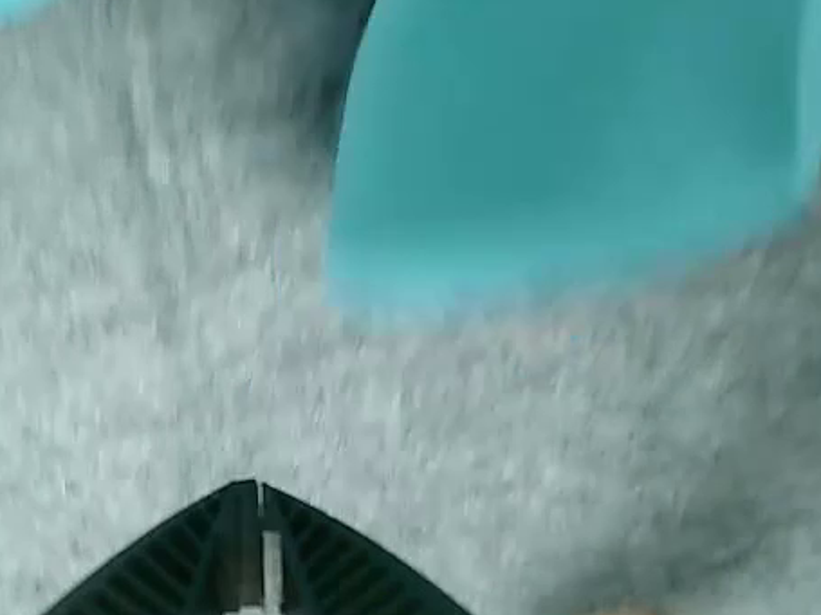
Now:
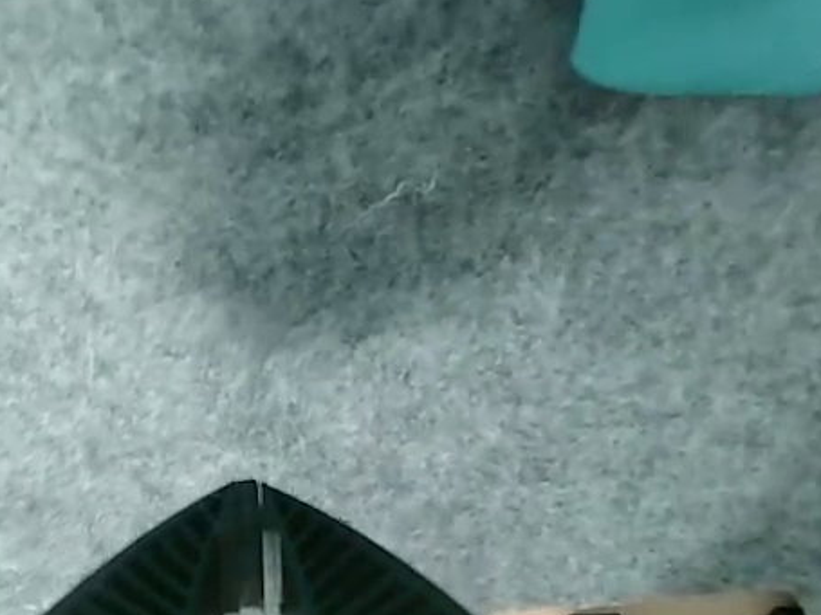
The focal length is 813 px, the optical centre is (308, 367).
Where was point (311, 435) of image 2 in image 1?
hidden
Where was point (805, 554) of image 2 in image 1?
[654, 583]
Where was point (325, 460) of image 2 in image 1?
hidden
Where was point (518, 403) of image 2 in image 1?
[388, 486]
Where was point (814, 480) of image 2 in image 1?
[646, 524]
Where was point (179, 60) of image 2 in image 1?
[98, 290]
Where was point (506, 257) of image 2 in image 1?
[353, 386]
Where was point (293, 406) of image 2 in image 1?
hidden
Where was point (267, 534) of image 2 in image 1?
on the gripper
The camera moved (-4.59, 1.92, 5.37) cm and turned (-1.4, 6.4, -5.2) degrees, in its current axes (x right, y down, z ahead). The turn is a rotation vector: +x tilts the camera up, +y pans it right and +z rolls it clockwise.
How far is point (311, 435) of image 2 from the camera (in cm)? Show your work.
Same point in image 1: hidden, so can't triangulate
Estimated depth ≈ 15.6 cm
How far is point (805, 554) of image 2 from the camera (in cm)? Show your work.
Same point in image 1: (654, 583)
Lens distortion: small
Corrected for the turn = (654, 583) rotated by (1.4, -6.4, 5.2) degrees = (531, 579)
Shift in x = 531 - 805 = -274 px
Pixels from centre = 531 - 308 = 223 px
Depth = (focal length × move right - pixels from centre × move ahead) / shift = (813 × (-4.59) - 223 × 5.37) / (-274) = (-3731.67 - 1197.51) / (-274) = -4929.18 / (-274) = 18.0 cm
